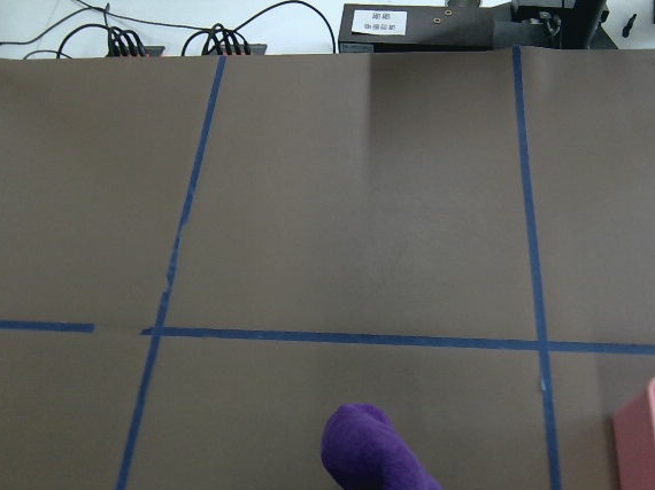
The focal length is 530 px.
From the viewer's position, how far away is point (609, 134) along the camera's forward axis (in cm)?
63.1

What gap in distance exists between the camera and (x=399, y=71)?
706 millimetres

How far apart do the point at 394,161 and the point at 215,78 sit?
0.28m

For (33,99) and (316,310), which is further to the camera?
(33,99)

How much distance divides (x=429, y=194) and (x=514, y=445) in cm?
28.3

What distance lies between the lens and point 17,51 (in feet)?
3.06

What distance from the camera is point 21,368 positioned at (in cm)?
57.5

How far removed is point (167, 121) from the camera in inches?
27.82

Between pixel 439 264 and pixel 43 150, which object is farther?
pixel 43 150

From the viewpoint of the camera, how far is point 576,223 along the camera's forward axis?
1.922 feet

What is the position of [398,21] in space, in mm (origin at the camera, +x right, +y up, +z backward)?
(108, 343, -805)

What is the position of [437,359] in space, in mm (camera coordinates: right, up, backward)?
(111, -116, -535)

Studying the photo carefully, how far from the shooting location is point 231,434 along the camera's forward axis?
1.714ft

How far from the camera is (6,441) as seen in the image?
0.54m

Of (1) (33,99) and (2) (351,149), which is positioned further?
(1) (33,99)

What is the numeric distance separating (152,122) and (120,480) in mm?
436

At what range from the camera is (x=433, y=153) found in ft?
2.12

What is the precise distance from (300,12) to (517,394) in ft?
2.32

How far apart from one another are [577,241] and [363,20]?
47.0cm

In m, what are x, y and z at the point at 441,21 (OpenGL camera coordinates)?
(0.173, 0.340, -0.797)

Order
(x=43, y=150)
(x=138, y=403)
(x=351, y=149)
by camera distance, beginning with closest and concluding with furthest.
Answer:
(x=138, y=403) < (x=351, y=149) < (x=43, y=150)

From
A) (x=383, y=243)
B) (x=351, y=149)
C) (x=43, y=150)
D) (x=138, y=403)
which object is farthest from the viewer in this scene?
(x=43, y=150)

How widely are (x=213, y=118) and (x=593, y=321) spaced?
515 millimetres
